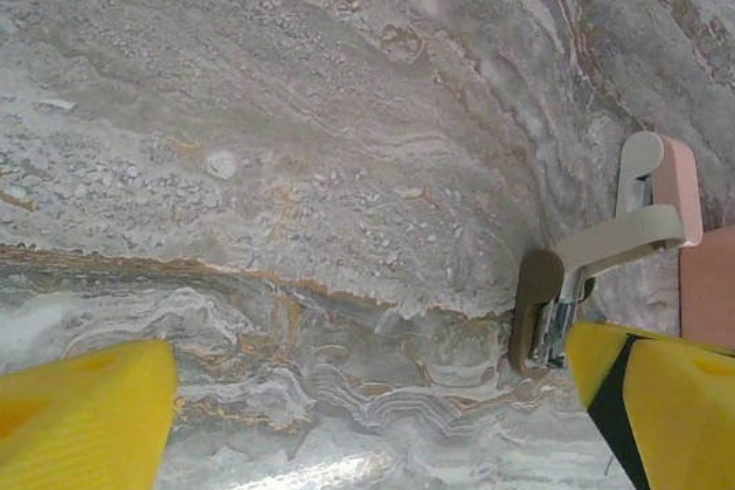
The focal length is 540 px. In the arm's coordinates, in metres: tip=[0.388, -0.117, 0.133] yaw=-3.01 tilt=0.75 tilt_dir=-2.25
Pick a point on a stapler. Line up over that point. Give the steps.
Stapler: pixel (657, 212)
Where the gripper would land: (216, 281)
Offset right in the image ≈ 0.165 m
Offset up in the image ≈ 0.022 m
Image right, in the arm's axes = (cos(yaw), sin(yaw)) = (cos(-3.01), sin(-3.01)) = (-0.991, -0.131)
Image up, in the arm's axes = (-sin(yaw), cos(yaw)) = (0.131, -0.991)
Move = offset right * image right + offset up * image up = 0.165 * (-0.991, -0.131) + 0.022 * (0.131, -0.991) = (-0.161, -0.043) m
Target = tip + move = (0.388, -0.117) + (-0.161, -0.043) = (0.227, -0.160) m
Distance to move = sqrt((-0.161)^2 + (-0.043)^2) = 0.167 m
Already lined up (within 0.02 m)? 0.167 >= 0.02, so no
